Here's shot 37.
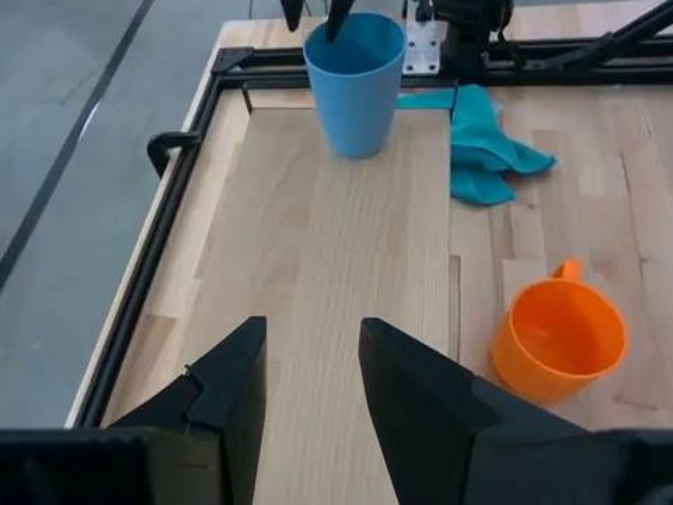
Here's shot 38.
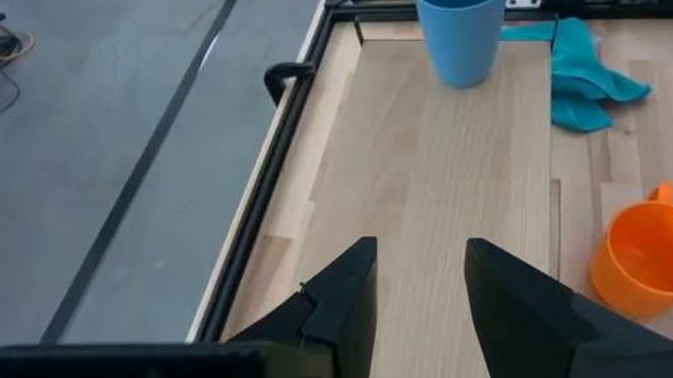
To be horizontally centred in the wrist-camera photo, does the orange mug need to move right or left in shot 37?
Left
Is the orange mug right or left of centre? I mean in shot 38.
Right
